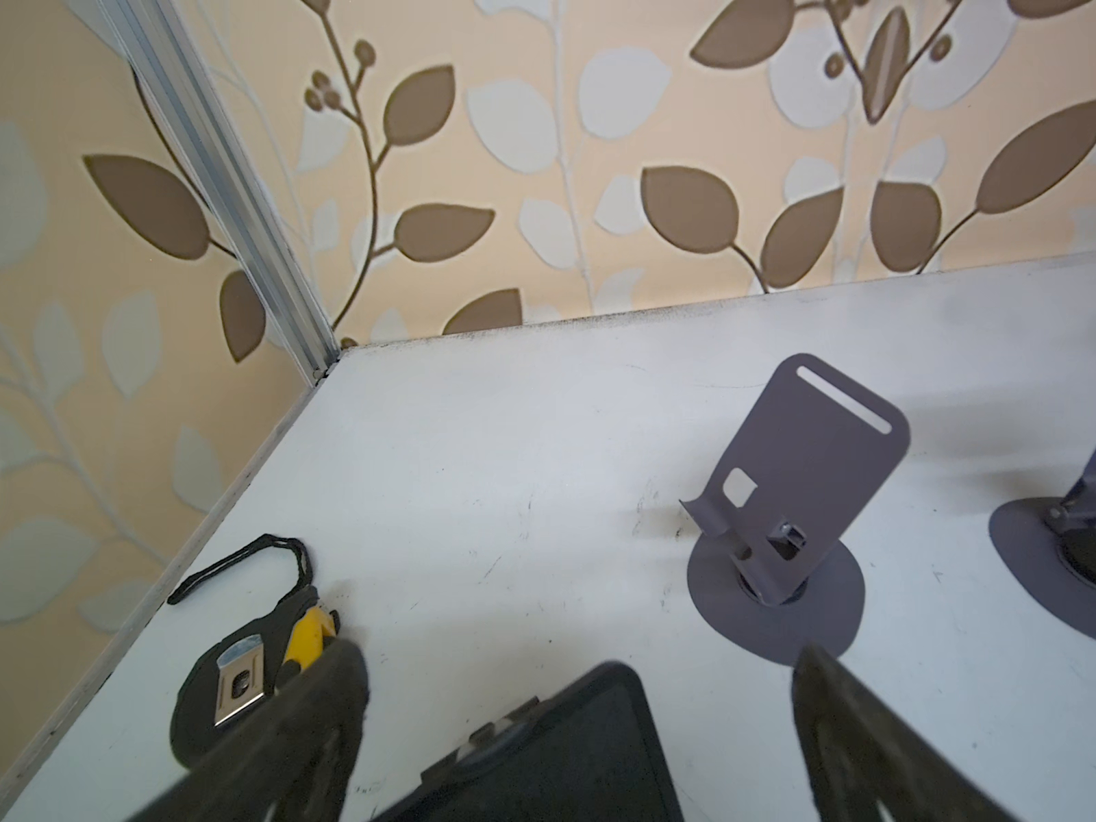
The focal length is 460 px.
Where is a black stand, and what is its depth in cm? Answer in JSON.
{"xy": [777, 589], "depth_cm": 18.3}
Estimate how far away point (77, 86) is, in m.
0.326
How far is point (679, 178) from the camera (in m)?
0.447
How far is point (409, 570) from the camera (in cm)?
27.2
